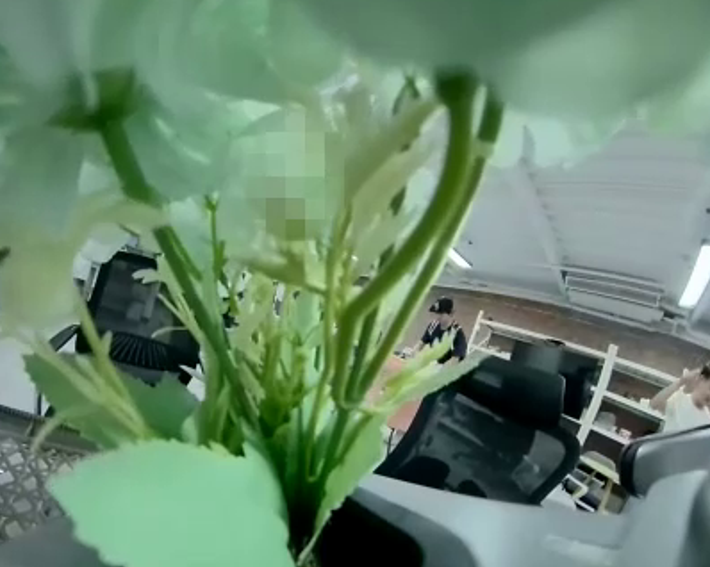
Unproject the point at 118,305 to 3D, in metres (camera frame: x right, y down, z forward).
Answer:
(-0.890, 0.047, 0.778)

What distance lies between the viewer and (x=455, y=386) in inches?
36.34

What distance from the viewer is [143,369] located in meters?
0.81

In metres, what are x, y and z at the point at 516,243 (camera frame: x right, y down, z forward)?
(2.219, -0.599, 3.711)

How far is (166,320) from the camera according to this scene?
0.90 metres

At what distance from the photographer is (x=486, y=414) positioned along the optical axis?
31.36 inches

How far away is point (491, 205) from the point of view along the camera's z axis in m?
3.20

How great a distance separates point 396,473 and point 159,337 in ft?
3.32

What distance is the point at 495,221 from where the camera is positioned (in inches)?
137.06

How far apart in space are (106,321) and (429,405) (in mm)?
1250

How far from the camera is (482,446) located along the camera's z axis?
716 mm

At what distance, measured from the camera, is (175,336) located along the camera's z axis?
2.973ft

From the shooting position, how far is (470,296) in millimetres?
5211

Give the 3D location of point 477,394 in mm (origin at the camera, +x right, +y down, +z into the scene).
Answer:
(423, 351, 856)
